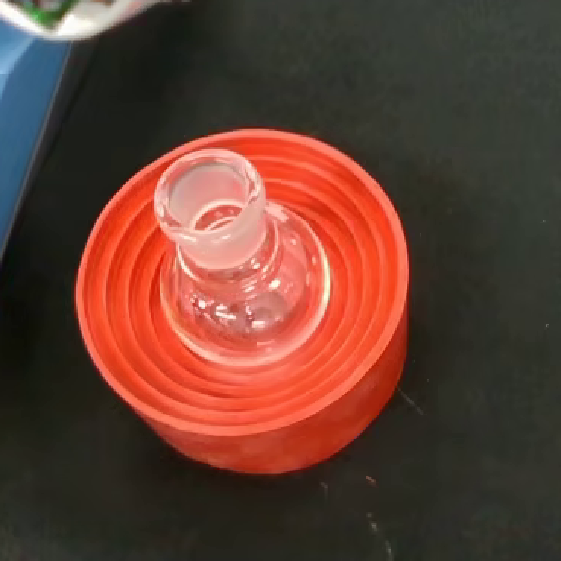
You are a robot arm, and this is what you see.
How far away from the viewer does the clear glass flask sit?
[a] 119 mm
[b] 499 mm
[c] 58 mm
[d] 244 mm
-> d
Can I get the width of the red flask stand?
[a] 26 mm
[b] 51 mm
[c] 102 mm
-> c
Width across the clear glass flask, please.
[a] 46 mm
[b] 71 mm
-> a
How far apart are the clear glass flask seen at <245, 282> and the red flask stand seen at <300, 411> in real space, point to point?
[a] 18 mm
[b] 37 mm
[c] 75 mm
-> b
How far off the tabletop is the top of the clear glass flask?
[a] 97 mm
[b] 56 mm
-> a
